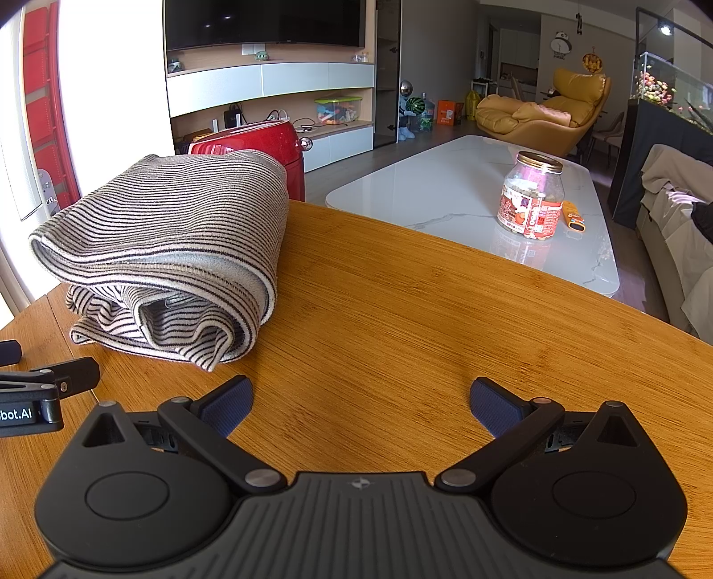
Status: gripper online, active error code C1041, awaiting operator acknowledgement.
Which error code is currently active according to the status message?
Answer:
The active error code is C1041.
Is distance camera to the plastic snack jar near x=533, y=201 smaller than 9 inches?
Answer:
no
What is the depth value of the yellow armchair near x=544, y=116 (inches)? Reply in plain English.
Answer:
About 64.1 inches.
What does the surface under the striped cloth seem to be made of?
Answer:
It seems to be made of wood.
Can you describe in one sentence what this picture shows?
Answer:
A black gripper is held over a wooden surface with a folded striped cloth on it, in a living room with a white table, a jar, a yellow armchair and a TV.
